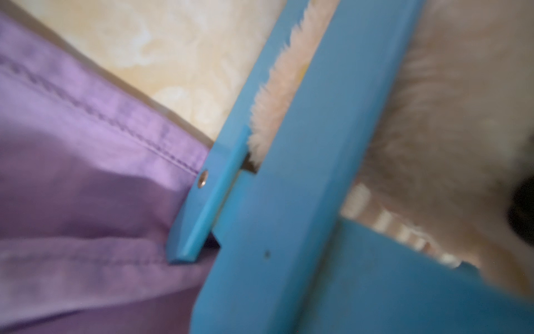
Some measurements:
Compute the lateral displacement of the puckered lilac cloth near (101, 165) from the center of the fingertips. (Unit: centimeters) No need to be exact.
5cm left

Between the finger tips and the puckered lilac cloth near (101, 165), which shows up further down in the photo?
the finger tips

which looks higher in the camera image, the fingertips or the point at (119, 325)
the fingertips

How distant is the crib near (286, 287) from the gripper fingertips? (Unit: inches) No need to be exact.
3in

